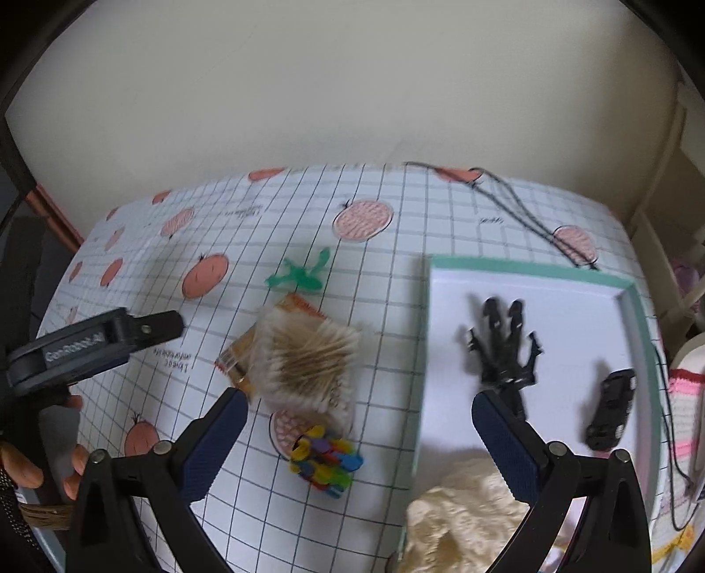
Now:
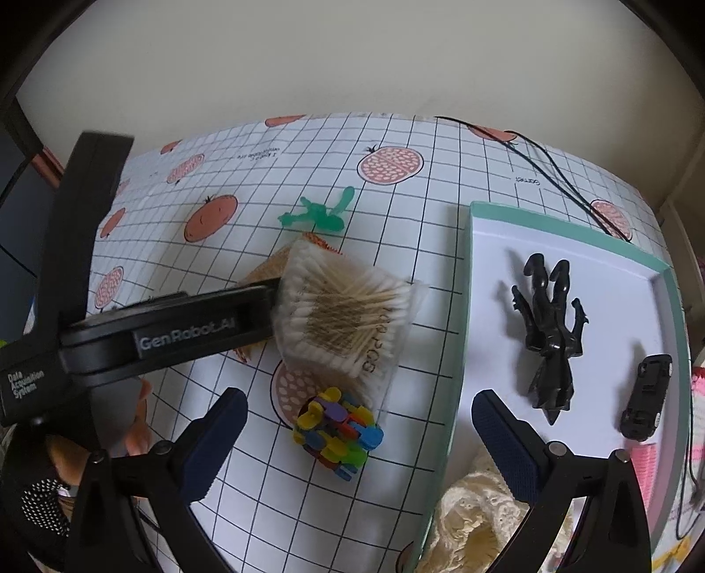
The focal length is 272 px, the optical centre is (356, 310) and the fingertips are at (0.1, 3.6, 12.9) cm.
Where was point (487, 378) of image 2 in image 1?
[449, 410]
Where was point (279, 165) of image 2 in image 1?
[263, 224]
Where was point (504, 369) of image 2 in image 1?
[464, 401]
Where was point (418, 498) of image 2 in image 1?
[397, 512]
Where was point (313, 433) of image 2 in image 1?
[304, 463]
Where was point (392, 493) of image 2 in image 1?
[376, 509]
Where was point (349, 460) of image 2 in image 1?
[336, 481]
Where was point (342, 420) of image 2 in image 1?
[325, 451]
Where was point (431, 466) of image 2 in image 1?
[406, 485]
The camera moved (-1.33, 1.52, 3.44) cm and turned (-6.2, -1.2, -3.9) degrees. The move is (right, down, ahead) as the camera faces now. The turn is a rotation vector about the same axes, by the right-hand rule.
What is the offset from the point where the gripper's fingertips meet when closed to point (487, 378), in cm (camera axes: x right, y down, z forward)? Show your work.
In image 1: (449, 410)
Lens distortion: too large to triangulate
Depth ≈ 14.6 cm
Right of the camera ≈ 7.9 cm
Down from the camera ≈ 4.1 cm
Offset = (right, down, depth) - fingertips = (7.9, 4.1, 14.6) - (0.1, 3.6, 12.9) = (7.8, 0.5, 1.7) cm
Would the fingertips close on that exact spot? no
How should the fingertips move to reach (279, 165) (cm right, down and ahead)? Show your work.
In image 1: (263, 224)
Lens distortion: too large to triangulate
Depth ≈ 26.6 cm
Right of the camera ≈ -8.7 cm
Down from the camera ≈ -16.3 cm
Offset = (right, down, depth) - fingertips = (-8.7, -16.3, 26.6) - (0.1, 3.6, 12.9) = (-8.8, -19.9, 13.7) cm
Would the fingertips close on that exact spot? no
